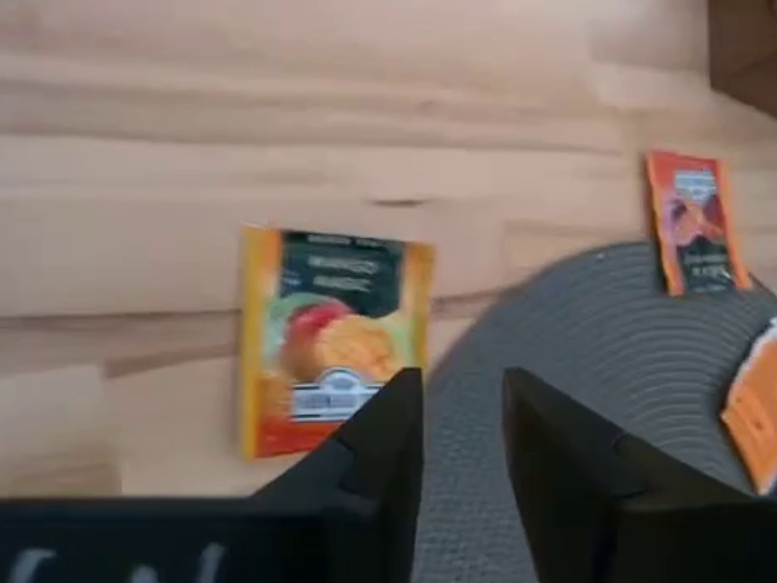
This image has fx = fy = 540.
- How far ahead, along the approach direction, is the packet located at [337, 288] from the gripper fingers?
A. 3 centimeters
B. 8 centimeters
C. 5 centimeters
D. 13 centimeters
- B. 8 centimeters
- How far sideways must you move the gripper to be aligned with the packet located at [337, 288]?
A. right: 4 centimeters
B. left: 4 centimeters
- B. left: 4 centimeters
